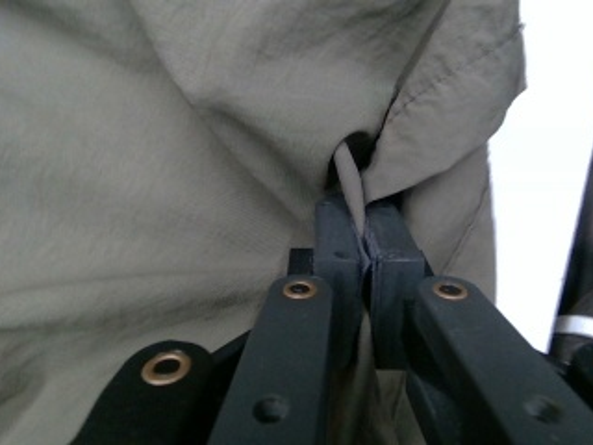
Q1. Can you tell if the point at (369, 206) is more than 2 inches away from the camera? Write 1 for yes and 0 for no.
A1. 1

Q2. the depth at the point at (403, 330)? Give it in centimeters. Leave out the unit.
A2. 8.5

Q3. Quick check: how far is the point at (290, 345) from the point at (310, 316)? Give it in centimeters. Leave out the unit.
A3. 0.8

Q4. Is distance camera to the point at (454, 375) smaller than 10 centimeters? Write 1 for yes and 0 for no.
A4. 1

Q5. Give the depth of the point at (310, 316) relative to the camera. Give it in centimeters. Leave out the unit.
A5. 6.8

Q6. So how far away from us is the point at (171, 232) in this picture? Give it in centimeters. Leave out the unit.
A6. 12.4

